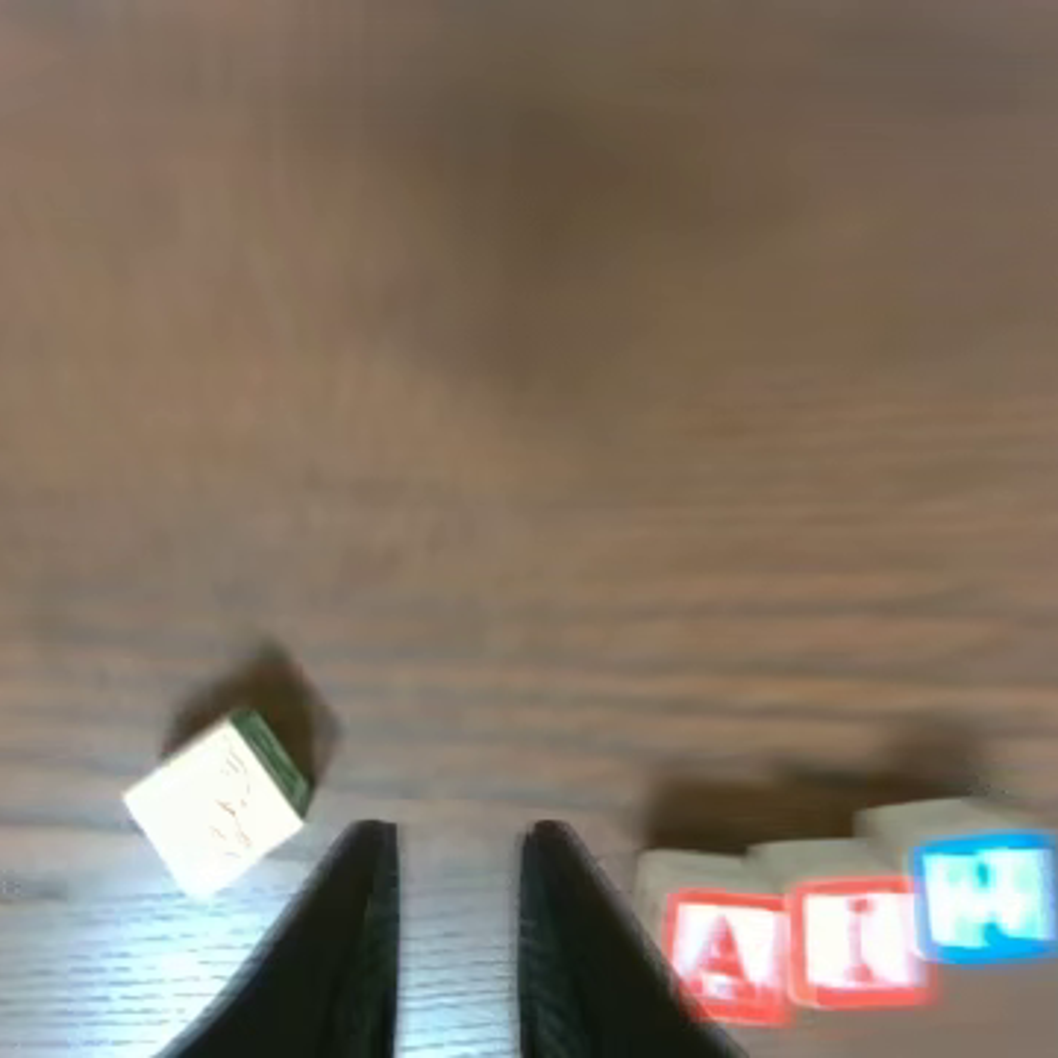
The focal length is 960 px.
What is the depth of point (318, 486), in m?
0.254
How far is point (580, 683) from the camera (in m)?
0.256
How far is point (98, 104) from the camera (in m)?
0.253
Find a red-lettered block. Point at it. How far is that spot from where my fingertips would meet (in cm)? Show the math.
Where the fingertips would meet: pixel (440, 869), depth ≈ 9.5 cm
Red-lettered block: pixel (859, 968), depth ≈ 22.6 cm
Ahead = object depth − fingertip depth = 22.6 − 9.5 = 13.1 cm
Right of the fingertips ≈ 9.9 cm
Down from the fingertips ≈ 7.1 cm
Straight-line distance = √(ahead² + right² + down²) = √(13.1² + 9.9² + 7.1²) = 17.9 cm
